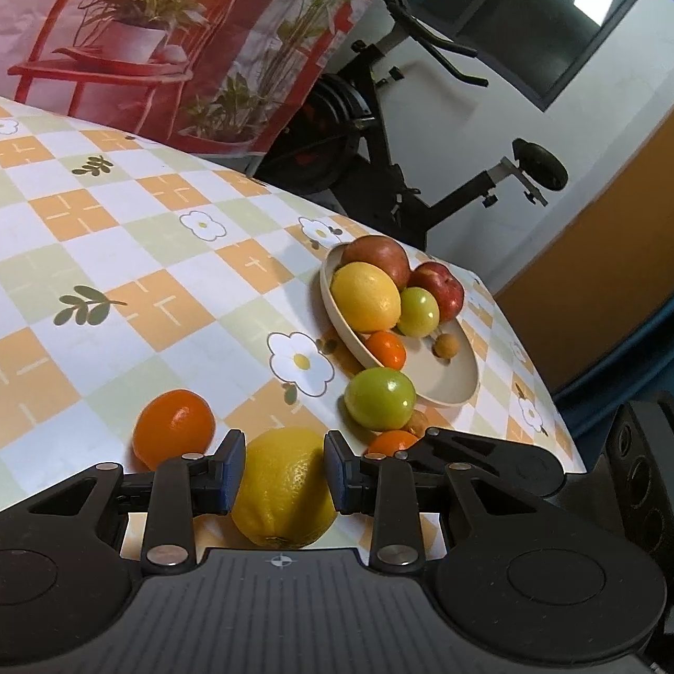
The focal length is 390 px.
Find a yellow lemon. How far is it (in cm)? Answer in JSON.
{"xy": [283, 507], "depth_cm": 13.9}
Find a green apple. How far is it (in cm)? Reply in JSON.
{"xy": [419, 307], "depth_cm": 34.4}
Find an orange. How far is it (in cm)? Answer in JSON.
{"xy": [175, 424], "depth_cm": 16.8}
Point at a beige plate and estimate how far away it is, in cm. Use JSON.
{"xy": [448, 385], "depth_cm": 35.8}
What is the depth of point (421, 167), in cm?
134.3
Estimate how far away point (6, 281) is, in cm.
19.2
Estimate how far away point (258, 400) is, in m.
0.243
